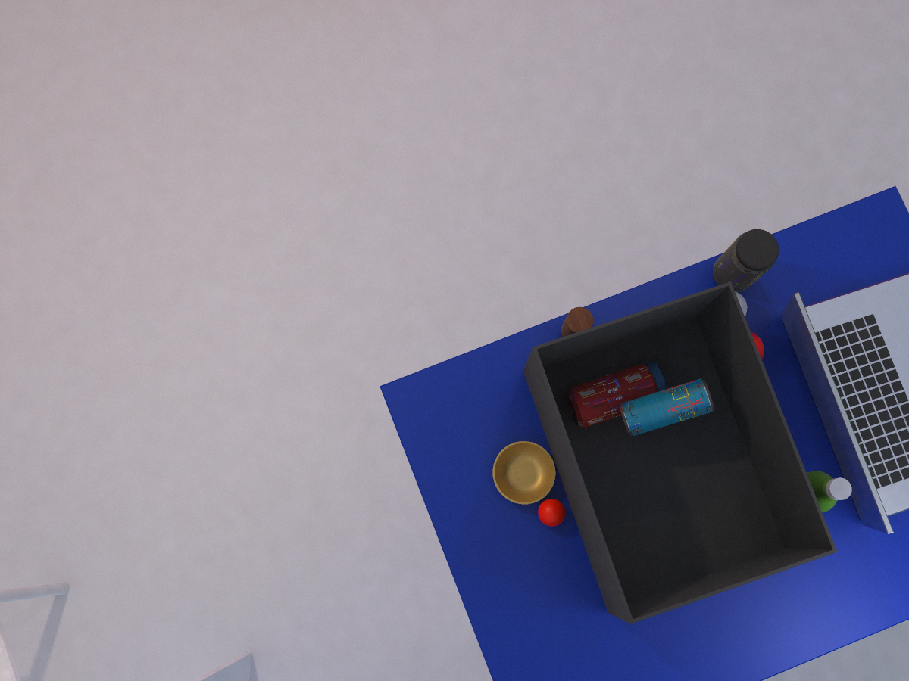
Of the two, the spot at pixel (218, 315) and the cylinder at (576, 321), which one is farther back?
the spot at pixel (218, 315)
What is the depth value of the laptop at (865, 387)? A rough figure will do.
6 ft
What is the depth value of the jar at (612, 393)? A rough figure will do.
5 ft
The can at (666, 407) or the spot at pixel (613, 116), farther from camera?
the spot at pixel (613, 116)
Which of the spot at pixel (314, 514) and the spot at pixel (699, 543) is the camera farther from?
the spot at pixel (314, 514)
